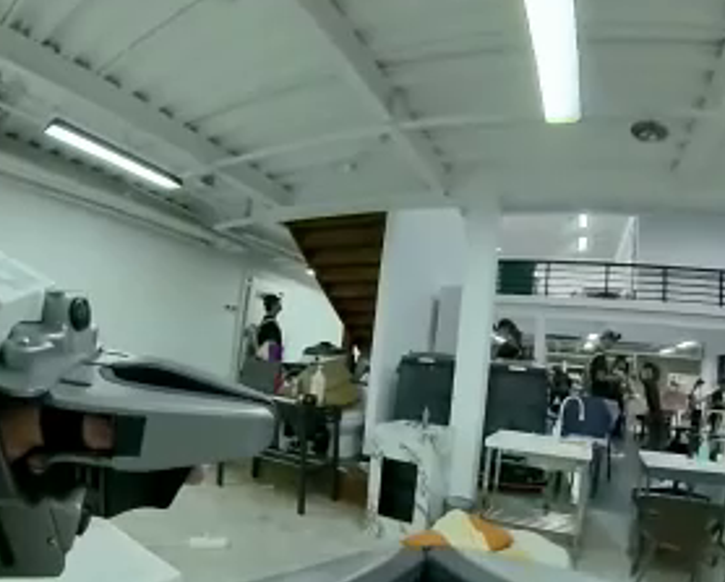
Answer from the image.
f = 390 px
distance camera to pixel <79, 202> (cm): 383
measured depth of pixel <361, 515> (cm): 281
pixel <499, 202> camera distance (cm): 299
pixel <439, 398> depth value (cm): 308
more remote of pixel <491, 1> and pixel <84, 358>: pixel <491, 1>
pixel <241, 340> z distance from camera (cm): 527
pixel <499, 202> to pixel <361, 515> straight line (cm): 272
